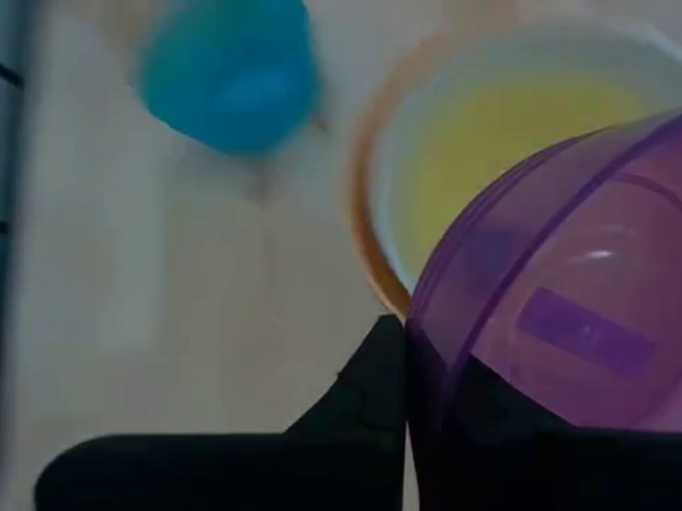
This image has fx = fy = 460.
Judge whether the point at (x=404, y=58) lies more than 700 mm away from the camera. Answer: No
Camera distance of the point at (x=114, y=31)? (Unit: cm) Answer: Roughly 39.1 cm.
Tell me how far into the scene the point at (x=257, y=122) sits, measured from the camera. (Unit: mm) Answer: It's about 322 mm away.
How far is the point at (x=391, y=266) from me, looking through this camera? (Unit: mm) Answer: 206 mm.
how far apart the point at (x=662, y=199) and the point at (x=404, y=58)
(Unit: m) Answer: Close to 0.239 m.
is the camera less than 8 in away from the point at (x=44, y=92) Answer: No
